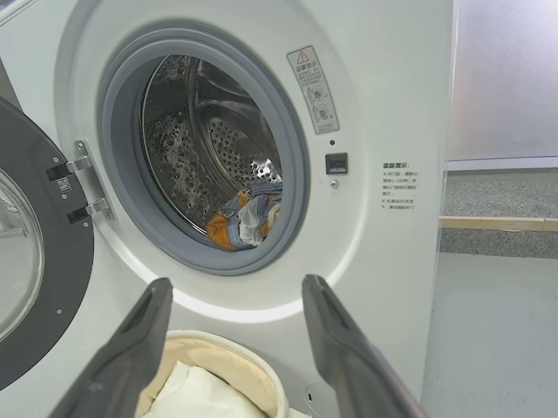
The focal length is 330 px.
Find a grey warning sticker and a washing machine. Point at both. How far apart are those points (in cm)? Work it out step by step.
Grey warning sticker: pixel (302, 59), depth ≈ 32.2 cm
Washing machine: pixel (201, 102), depth ≈ 79.1 cm
Difference in the image plane ≈ 21.0 cm
Depth difference = 79.1 − 32.2 = 46.9 cm
Straight-line distance = √(difference in the image plane² + depth difference²) = √(21.0² + 46.9²) = 51.4 cm
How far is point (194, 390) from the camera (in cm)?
58.5
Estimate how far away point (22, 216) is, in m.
0.488
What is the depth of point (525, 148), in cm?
103.5
